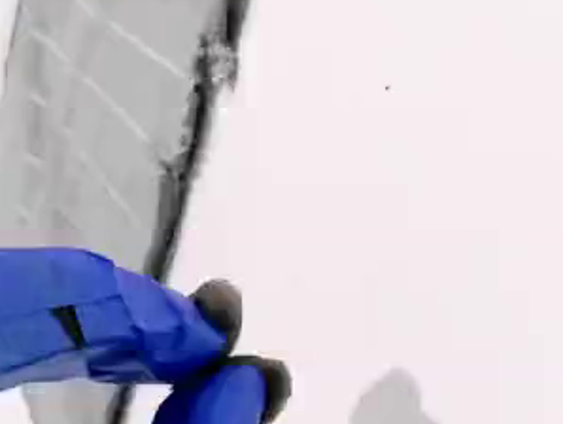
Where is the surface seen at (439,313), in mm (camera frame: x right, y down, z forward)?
(26, 17, 138)

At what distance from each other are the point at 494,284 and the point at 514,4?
44 mm

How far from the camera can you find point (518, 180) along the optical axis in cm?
12.7

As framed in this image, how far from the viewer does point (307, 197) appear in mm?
181

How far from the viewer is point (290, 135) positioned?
193 millimetres

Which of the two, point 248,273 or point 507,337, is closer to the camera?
point 507,337

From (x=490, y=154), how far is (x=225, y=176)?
0.099 metres

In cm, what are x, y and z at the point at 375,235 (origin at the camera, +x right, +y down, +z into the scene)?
(1.7, 0.4, 15.8)

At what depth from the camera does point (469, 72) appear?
0.142m

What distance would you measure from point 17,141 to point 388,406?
321mm

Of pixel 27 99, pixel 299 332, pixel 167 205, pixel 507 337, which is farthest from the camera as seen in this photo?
pixel 27 99

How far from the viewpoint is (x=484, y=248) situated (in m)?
0.131

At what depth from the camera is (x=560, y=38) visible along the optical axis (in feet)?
0.410

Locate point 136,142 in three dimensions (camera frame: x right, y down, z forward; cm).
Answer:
(-4.4, -2.1, 26.9)

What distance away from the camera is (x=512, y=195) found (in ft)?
0.419

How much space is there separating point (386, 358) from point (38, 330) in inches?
2.85

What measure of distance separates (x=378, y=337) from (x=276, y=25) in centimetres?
8.9

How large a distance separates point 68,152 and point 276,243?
17.1 cm

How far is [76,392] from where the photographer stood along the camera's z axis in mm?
293

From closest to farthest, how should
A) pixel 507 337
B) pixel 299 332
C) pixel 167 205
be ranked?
pixel 507 337, pixel 299 332, pixel 167 205

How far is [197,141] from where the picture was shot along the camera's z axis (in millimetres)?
242

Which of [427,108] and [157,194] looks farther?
[157,194]

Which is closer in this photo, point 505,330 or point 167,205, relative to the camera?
point 505,330
